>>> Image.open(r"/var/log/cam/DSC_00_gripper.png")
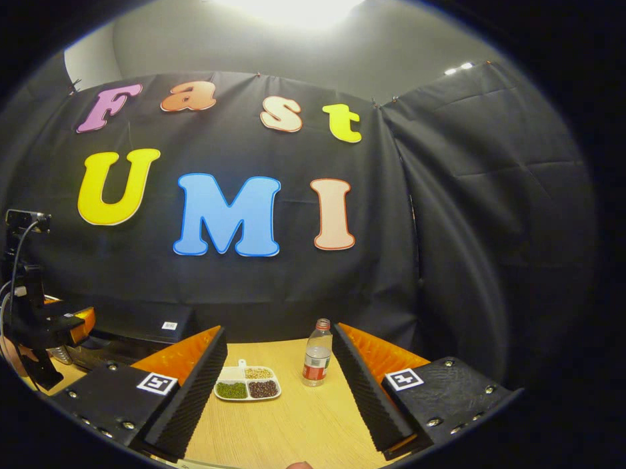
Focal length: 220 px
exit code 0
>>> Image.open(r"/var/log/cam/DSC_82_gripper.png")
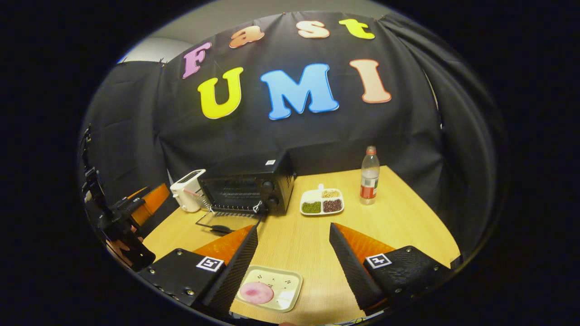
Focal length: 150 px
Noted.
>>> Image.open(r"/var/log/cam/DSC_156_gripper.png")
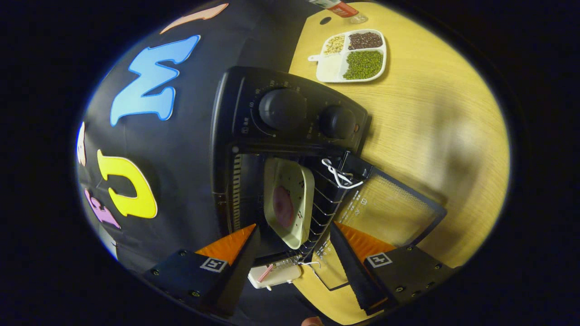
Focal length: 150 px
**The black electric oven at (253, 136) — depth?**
4.2 in

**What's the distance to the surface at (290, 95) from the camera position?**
3.7 in

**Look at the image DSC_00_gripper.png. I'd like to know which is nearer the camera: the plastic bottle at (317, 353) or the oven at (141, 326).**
the oven

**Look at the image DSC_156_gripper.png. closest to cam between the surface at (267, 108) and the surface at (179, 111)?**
the surface at (267, 108)

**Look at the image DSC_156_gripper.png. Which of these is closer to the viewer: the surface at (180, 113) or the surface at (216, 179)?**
the surface at (216, 179)

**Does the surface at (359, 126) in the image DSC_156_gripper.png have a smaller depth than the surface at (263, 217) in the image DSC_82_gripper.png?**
yes

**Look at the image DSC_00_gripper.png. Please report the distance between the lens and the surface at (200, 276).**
22.2 in

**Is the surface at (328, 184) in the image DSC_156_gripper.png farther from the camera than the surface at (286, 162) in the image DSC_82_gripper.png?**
no

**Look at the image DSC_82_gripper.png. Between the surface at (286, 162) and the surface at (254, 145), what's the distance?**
9.6 in

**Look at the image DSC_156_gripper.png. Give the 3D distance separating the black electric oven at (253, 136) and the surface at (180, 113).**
13.4 in

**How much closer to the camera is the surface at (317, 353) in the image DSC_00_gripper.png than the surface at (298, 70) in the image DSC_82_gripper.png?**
5.9 in

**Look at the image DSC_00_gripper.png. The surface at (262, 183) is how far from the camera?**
26.3 in

